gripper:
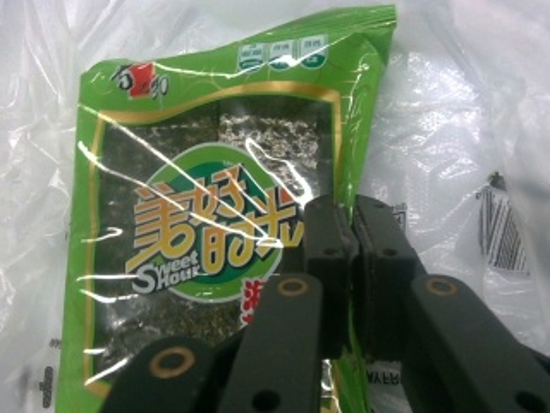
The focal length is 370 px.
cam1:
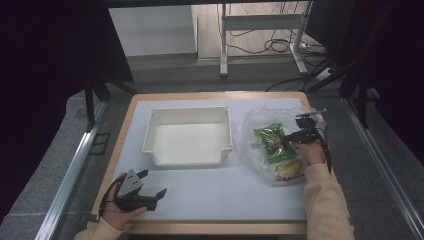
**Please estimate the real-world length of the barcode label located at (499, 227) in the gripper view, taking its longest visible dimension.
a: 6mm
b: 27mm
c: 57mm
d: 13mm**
b: 27mm

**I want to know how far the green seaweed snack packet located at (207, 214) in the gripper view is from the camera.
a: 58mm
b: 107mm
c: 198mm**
b: 107mm

